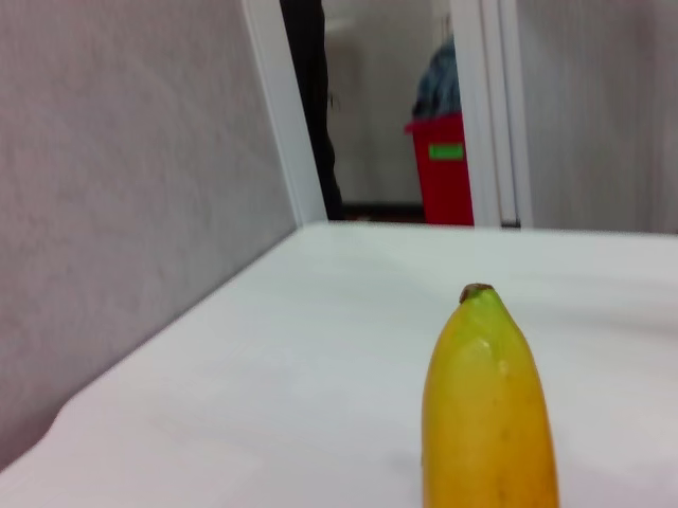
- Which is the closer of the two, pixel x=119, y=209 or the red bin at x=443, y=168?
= pixel x=119, y=209
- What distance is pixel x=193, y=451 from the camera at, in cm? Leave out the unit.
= 45.0
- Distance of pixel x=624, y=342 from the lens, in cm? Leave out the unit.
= 45.8
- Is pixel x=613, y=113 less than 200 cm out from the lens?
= Yep
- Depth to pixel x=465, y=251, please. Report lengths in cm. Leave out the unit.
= 64.1
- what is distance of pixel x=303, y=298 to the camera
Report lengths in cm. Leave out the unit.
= 62.3
